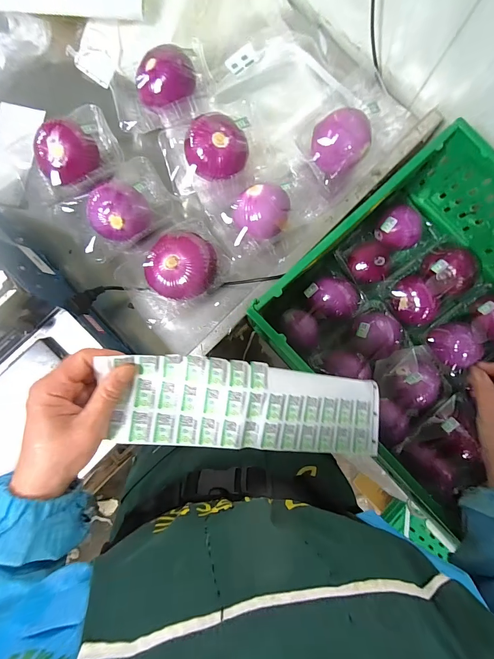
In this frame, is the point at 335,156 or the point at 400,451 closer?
the point at 335,156

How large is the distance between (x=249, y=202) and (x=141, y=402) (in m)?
0.35

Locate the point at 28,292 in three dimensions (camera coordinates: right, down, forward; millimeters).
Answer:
(-279, -47, 400)

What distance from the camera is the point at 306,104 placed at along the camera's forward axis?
56.1cm

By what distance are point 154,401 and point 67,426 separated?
68 millimetres

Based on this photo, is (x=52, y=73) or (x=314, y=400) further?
(x=52, y=73)

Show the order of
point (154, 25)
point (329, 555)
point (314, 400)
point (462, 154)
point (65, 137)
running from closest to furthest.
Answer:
point (329, 555), point (314, 400), point (462, 154), point (65, 137), point (154, 25)

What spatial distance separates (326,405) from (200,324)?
1.013ft

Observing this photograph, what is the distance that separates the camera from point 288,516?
248 millimetres

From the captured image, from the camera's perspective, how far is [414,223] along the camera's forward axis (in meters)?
0.55

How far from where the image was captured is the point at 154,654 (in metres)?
0.14

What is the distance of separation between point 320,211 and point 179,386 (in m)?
0.40

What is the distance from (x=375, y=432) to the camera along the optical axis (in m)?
0.33

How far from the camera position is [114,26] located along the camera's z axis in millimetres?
551

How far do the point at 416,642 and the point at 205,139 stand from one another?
0.57m

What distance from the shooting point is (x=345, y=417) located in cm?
32.5

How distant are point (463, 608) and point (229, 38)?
78.9 centimetres

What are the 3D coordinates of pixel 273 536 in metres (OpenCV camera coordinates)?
(0.018, 0.140, 0.212)

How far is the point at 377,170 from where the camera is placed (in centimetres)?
52.2

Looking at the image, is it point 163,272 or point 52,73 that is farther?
point 52,73

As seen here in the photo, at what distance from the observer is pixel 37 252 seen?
0.53 m

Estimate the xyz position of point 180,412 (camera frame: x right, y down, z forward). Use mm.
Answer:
(-60, 75, 284)

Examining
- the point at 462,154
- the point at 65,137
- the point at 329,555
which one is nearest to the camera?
the point at 329,555
